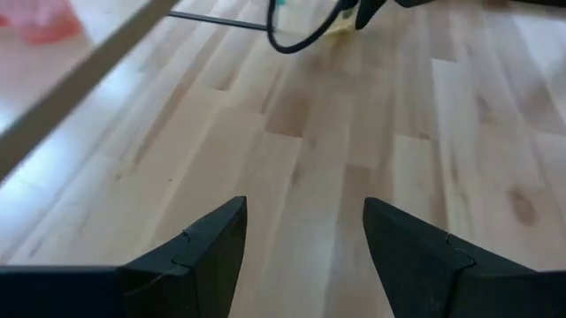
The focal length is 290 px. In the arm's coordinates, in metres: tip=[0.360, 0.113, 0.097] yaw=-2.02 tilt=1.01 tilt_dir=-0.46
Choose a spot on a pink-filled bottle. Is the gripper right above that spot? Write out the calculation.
Pink-filled bottle: pixel (44, 20)
Going straight down, the gripper lands at: (298, 287)
Offset right in the image ≈ -0.109 m
Offset up in the image ≈ 0.064 m
Image right, in the arm's axes = (cos(yaw), sin(yaw)) = (cos(-2.02), sin(-2.02)) = (-0.434, -0.901)
Image up, in the arm's axes = (-sin(yaw), cos(yaw)) = (0.901, -0.434)
Move = offset right × image right + offset up × image up = -0.109 × (-0.434, -0.901) + 0.064 × (0.901, -0.434) = (0.105, 0.070) m
Target = tip + move = (0.360, 0.113) + (0.105, 0.070) = (0.465, 0.183) m
Distance to move = √(0.105² + 0.070²) = 0.126 m
Lined up (within 0.02 m)? 0.126 ≥ 0.02, so no
